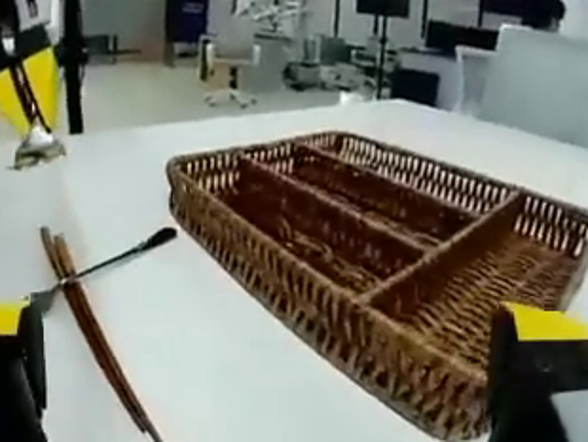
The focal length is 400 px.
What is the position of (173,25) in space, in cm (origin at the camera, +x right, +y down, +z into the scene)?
(-165.0, -263.7, 484.1)

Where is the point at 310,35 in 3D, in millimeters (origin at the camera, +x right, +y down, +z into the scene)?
(254, -2557, 5137)

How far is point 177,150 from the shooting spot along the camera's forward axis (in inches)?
22.16

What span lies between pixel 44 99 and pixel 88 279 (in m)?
0.145

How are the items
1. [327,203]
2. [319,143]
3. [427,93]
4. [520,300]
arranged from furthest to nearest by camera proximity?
[427,93]
[319,143]
[327,203]
[520,300]

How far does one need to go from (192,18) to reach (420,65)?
315.5 centimetres

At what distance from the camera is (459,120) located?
0.899m

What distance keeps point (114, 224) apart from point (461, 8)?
5.495 metres

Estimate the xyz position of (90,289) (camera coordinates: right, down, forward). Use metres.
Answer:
(-0.146, 0.057, 0.266)

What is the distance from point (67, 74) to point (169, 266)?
0.662m

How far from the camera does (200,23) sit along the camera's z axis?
16.049ft

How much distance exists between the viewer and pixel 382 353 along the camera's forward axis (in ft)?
0.650

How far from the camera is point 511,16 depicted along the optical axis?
2326 millimetres

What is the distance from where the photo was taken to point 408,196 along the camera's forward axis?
364 mm

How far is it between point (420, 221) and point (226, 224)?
17.8 cm

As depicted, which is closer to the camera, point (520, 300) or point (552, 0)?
point (520, 300)

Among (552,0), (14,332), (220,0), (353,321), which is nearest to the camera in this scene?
(14,332)

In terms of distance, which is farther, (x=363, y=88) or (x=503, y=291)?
(x=363, y=88)

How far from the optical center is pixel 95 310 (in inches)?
9.74

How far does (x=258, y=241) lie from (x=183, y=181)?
0.118m

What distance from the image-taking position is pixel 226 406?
197 mm

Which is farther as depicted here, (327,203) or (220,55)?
(220,55)

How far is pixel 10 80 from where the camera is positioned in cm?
17.5
